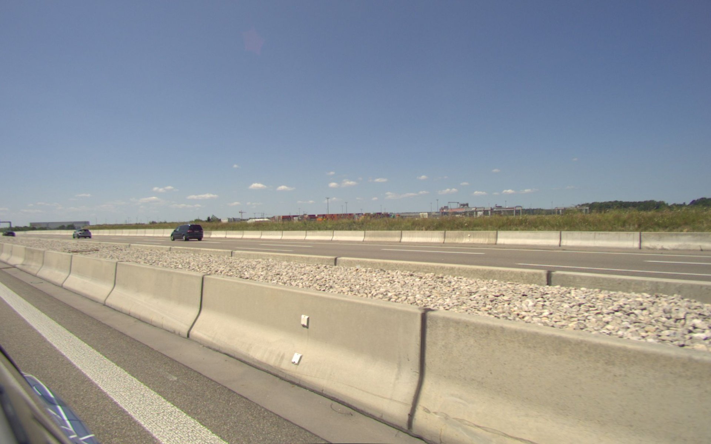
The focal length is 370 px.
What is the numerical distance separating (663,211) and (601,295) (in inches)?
889

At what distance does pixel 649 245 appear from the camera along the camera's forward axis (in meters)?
17.9

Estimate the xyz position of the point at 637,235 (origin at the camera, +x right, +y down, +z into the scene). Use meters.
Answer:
(14.28, 0.70, 18.34)

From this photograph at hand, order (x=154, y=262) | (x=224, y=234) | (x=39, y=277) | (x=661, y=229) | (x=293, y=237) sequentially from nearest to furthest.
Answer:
(x=154, y=262)
(x=39, y=277)
(x=661, y=229)
(x=293, y=237)
(x=224, y=234)

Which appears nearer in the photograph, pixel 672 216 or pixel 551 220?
pixel 672 216

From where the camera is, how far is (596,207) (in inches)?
907

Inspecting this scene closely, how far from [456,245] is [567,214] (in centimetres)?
747

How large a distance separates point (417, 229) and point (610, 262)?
57.6 feet

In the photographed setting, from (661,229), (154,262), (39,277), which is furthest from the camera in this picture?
(661,229)

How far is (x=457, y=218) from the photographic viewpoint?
28.6 meters

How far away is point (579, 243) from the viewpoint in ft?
65.0

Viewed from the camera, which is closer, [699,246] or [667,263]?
[667,263]

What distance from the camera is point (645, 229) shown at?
799 inches

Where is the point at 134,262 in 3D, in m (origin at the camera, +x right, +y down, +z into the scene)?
(-4.50, 0.85, 7.72)

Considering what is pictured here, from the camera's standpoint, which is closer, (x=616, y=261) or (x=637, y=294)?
(x=637, y=294)

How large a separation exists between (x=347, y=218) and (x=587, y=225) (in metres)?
21.1

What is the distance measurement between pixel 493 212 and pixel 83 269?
24677 mm

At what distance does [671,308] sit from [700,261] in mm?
13899

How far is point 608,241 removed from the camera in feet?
62.5

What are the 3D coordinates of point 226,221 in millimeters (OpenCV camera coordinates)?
(-17056, 153, 50969)

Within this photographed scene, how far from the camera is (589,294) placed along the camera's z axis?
11.5 feet

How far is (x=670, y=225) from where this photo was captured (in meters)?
19.8

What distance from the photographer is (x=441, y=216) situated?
29.7 meters
